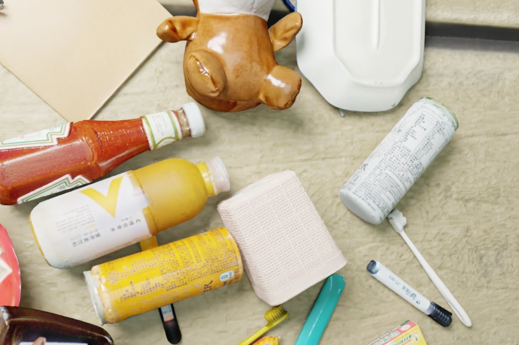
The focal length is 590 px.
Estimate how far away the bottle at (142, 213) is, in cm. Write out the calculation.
Edges: (36, 242), (226, 171)
Physical span ≈ 19.8 cm
Span in pixels = √((226 − 36)² + (242 − 171)²) = 203 px
Depth = focal length × physical span ÷ span in pixels = 590 × 19.8 ÷ 203 = 57.5 cm
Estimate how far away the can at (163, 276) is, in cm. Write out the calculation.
Edges: (91, 300), (239, 250)
Physical span ≈ 15.4 cm
Span in pixels = √((239 − 91)² + (300 − 250)²) = 156 px
Depth = focal length × physical span ÷ span in pixels = 590 × 15.4 ÷ 156 = 58.2 cm
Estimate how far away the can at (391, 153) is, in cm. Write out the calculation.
Edges: (444, 106), (354, 214)
Physical span ≈ 15.7 cm
Span in pixels = √((444 − 354)² + (214 − 106)²) = 141 px
Depth = focal length × physical span ÷ span in pixels = 590 × 15.7 ÷ 141 = 65.7 cm
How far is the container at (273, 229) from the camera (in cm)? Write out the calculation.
Edges: (247, 186), (307, 288)
Physical span ≈ 12.3 cm
Span in pixels = √((307 − 247)² + (288 − 186)²) = 118 px
Depth = focal length × physical span ÷ span in pixels = 590 × 12.3 ÷ 118 = 61.5 cm
